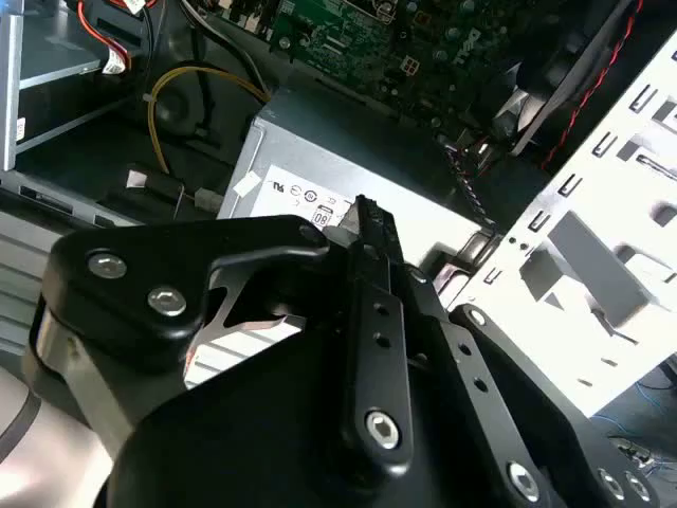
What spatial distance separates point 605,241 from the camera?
0.397 metres

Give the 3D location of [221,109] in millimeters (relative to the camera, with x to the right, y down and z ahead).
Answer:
(-96, -117, 348)

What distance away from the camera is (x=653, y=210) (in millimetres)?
378

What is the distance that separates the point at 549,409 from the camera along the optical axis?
92mm

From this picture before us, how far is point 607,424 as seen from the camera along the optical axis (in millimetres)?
1749

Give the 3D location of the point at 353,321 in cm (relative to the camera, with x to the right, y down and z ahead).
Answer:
(0.3, 1.5, 8.7)

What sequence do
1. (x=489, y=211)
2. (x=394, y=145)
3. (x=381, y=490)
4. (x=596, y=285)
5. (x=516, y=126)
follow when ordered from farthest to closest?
1. (x=596, y=285)
2. (x=394, y=145)
3. (x=489, y=211)
4. (x=516, y=126)
5. (x=381, y=490)

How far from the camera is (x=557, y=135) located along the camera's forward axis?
19.5 cm

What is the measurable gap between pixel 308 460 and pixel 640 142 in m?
0.399

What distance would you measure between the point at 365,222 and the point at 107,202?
0.156m

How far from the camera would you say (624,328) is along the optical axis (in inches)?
10.82

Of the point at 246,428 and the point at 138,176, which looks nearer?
the point at 246,428

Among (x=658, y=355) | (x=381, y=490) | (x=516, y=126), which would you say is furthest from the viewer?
(x=658, y=355)

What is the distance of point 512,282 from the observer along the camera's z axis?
1.414ft

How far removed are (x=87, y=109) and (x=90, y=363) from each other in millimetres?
265

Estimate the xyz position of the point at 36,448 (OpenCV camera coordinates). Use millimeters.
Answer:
(-279, 183, 384)

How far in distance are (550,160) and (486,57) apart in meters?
0.146

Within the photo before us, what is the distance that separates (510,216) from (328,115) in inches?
4.91

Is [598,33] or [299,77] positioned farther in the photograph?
[299,77]

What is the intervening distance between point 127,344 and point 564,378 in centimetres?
55.7

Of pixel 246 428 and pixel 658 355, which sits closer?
pixel 246 428

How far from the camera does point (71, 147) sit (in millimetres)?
270

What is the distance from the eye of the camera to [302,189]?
0.218 metres
